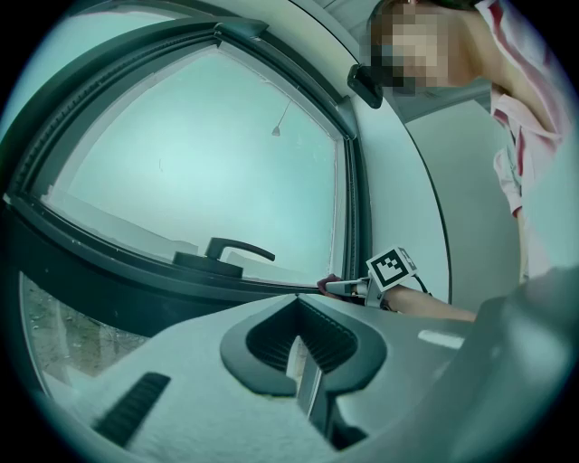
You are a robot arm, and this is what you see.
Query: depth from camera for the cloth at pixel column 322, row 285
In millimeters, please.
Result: It's about 324 millimeters away.
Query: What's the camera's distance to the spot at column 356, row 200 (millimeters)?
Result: Close to 509 millimeters.
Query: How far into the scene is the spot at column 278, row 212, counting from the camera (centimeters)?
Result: Roughly 35.7 centimeters from the viewpoint.
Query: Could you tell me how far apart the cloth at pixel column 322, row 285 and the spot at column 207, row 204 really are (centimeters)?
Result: The distance is about 31.8 centimeters.
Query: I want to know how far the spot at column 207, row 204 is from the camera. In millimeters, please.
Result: It's 245 millimeters away.
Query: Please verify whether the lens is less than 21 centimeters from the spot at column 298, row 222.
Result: No
